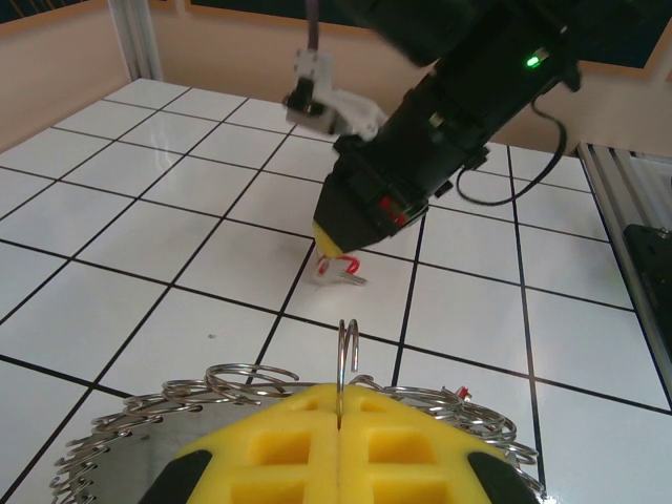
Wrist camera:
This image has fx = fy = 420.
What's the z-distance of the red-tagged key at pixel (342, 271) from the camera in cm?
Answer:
Approximately 37.2 cm.
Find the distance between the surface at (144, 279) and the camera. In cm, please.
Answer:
Approximately 35.7 cm.
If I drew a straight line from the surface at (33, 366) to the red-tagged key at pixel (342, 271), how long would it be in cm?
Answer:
Approximately 24.4 cm.
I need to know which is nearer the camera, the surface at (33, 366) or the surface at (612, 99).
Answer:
The surface at (33, 366).
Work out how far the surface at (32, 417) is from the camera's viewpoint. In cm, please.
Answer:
Approximately 26.4 cm.
